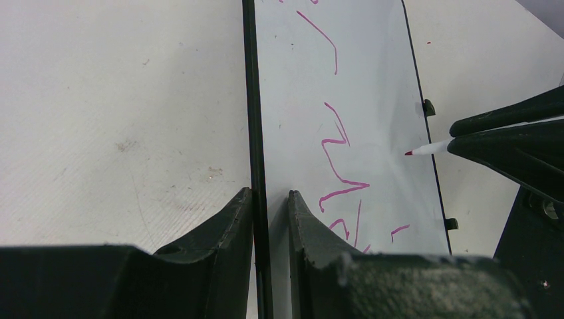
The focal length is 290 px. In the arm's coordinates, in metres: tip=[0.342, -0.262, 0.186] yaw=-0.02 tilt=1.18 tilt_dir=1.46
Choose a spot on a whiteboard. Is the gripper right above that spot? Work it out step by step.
Whiteboard: at (343, 119)
Where the gripper would land: (270, 195)
Gap right in the image ≈ 0.055 m
Gap up in the image ≈ 0.060 m
Image right, in the arm's axes = (cos(yaw), sin(yaw)) = (cos(-0.02), sin(-0.02)) = (1.000, -0.020)
Image up, in the arm's axes = (-sin(yaw), cos(yaw)) = (0.020, 1.000)
Move = gap right × image right + gap up × image up = 0.055 × (1.000, -0.020) + 0.060 × (0.020, 1.000) = (0.056, 0.059) m
Target = tip + move = (0.342, -0.262) + (0.056, 0.059) = (0.398, -0.203) m
Length of the move = √(0.056² + 0.059²) = 0.081 m
Lined up (within 0.02 m)? 0.081 ≥ 0.02, so no
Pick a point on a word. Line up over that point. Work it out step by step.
Word: at (335, 68)
Where the gripper would land: (270, 195)
Gap right in the image ≈ 0.050 m
Gap up in the image ≈ 0.099 m
Image right, in the arm's axes = (cos(yaw), sin(yaw)) = (cos(-0.02), sin(-0.02)) = (1.000, -0.020)
Image up, in the arm's axes = (-sin(yaw), cos(yaw)) = (0.020, 1.000)
Move = gap right × image right + gap up × image up = 0.050 × (1.000, -0.020) + 0.099 × (0.020, 1.000) = (0.052, 0.098) m
Target = tip + move = (0.342, -0.262) + (0.052, 0.098) = (0.394, -0.164) m
Length of the move = √(0.052² + 0.098²) = 0.111 m
Lined up to begin with (within 0.02 m)? 0.111 ≥ 0.02, so no
